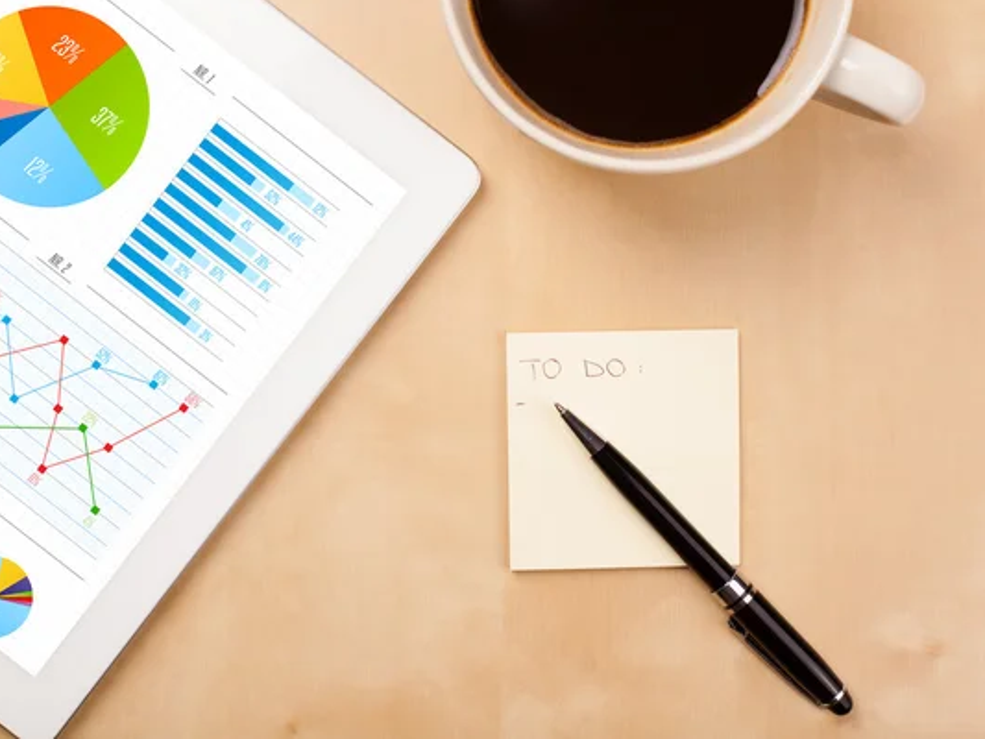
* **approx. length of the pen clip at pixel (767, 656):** 4.0 cm
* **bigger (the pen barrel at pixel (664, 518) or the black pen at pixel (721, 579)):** the black pen
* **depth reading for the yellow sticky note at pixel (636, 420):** 53.6 cm
